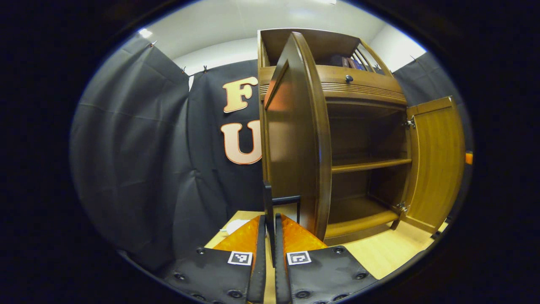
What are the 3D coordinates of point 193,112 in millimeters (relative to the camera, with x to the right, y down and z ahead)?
(-583, -361, 882)

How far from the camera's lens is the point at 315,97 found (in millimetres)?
107

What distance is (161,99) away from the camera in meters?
0.599

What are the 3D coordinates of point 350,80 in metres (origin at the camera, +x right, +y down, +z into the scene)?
(0.260, -0.264, 0.310)

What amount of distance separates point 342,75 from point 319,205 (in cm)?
45.4

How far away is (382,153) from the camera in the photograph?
516mm

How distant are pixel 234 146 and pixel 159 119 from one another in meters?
0.553

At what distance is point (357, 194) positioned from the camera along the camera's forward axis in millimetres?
676

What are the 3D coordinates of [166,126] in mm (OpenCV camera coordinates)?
(-657, -199, 667)

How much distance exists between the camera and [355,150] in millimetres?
658

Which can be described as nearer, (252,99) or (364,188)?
(364,188)

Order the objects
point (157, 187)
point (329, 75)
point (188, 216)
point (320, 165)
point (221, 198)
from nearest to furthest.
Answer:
point (320, 165), point (329, 75), point (157, 187), point (188, 216), point (221, 198)

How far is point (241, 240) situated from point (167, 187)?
0.829 metres

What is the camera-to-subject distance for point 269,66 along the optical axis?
1.211ft

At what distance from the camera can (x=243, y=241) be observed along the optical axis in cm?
8.2

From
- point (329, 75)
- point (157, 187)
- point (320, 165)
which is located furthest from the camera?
point (157, 187)

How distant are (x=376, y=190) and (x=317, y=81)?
0.800 meters

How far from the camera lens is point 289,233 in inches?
3.75

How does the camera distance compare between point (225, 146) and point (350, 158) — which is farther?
point (225, 146)

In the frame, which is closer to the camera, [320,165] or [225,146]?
[320,165]

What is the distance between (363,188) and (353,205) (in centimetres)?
17.3

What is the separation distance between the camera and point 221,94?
2.920 ft

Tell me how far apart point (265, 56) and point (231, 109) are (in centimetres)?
47.3
